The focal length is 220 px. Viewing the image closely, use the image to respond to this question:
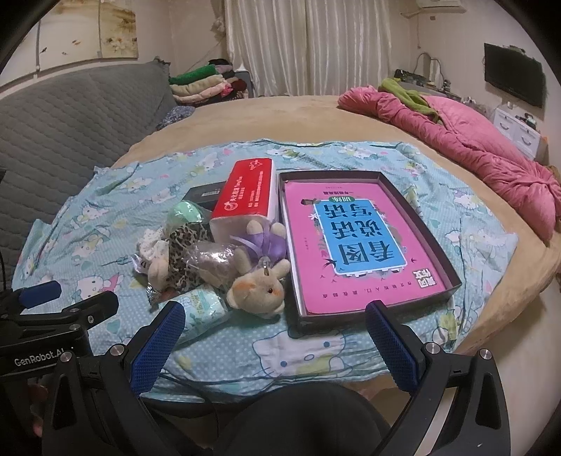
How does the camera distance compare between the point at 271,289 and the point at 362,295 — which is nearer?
the point at 271,289

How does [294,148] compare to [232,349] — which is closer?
[232,349]

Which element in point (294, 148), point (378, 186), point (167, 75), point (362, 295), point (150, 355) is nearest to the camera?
point (150, 355)

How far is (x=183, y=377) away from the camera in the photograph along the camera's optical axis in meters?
0.197

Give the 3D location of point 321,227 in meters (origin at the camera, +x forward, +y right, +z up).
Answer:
(0.335, 0.070, 0.020)

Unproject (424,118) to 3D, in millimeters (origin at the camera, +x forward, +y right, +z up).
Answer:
(702, 677, 560)

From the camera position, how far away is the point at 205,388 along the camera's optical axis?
19.5 centimetres

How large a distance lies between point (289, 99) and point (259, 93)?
133.7 cm

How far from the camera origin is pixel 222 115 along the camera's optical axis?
3.474 feet

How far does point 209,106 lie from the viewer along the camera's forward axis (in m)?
1.454

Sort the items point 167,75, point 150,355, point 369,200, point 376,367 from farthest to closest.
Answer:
point 167,75, point 369,200, point 376,367, point 150,355

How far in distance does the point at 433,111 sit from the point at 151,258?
1.220 metres

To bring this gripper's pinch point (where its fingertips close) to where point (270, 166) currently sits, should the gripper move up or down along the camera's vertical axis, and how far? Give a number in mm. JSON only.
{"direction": "up", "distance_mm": 157}

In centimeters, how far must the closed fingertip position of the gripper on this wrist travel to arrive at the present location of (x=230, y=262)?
11.3

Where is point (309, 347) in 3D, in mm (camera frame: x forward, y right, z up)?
(206, 35, -112)

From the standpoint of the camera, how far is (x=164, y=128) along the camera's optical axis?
106.2cm

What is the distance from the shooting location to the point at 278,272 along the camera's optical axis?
0.231 meters

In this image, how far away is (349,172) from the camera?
420 millimetres

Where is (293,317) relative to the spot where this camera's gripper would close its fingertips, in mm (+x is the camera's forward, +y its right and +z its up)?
(105, 18, -52)

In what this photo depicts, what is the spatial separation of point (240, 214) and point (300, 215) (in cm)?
14.1

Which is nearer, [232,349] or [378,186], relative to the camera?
[232,349]

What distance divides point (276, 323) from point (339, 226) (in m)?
0.185

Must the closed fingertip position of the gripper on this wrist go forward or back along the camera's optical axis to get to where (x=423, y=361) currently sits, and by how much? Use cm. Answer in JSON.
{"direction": "back", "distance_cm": 7.1}

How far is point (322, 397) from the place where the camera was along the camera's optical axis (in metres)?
0.169

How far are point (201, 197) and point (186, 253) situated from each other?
129 mm

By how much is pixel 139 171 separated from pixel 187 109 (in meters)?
1.086

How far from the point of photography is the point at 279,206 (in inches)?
13.65
